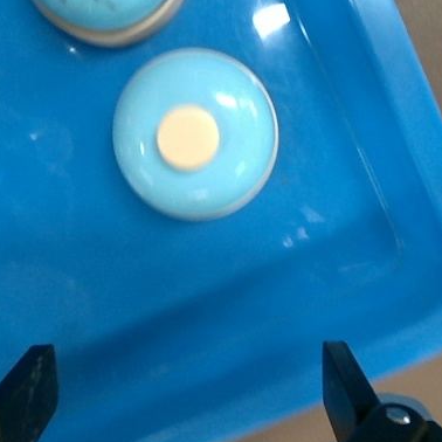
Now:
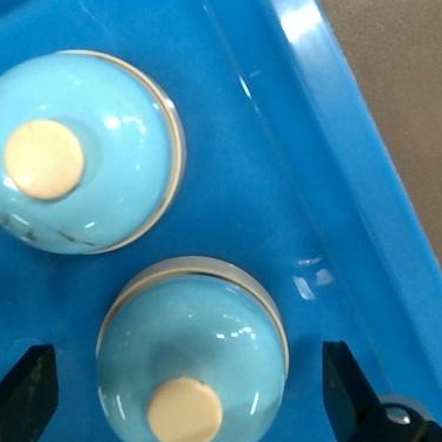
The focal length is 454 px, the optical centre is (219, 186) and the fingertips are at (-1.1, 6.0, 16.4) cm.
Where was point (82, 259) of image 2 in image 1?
[100, 52]
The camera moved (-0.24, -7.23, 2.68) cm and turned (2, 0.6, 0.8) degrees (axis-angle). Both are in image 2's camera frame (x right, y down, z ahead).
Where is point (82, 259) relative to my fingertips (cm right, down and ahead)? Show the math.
Same point in image 1: (100, 52)
Lens distortion: small
With the camera's turn undone = (100, 52) rotated by (-2, -0.6, -0.8) degrees = (94, 70)
Shift in y = 70 - 259 = -189 px
Pixels from centre = 70 - 186 = -116 px
Depth = (focal length * move down - pixels from centre * move ahead) / shift = (454 * (-7.23) - (-116) * 2.68) / (-189) = (-3282.42 - (-310.88)) / (-189) = -2971.54 / (-189) = 15.7 cm
Right of the camera = (x - centre x) * depth / focal length = (82 - 219) * 15.7 / 454 = -4.7 cm
Down from the camera = (y - centre y) * depth / focal length = (259 - 186) * 15.7 / 454 = 2.5 cm
From the fingertips = (right, down, depth) - fingertips = (-4.7, 2.5, 15.7) - (-1.1, 6.0, 16.4) = (-3.6, -3.5, -0.7) cm
If I closed now, would that point be between the fingertips? no
